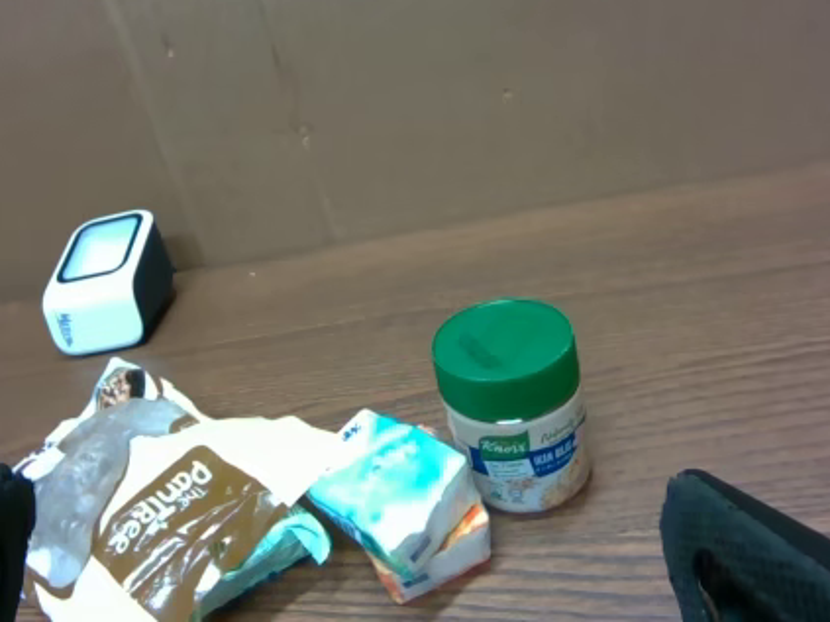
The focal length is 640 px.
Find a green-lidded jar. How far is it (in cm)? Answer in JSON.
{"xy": [503, 350], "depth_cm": 28.1}
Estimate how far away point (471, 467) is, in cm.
29.8
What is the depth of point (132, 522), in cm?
28.9
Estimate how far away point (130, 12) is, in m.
0.58
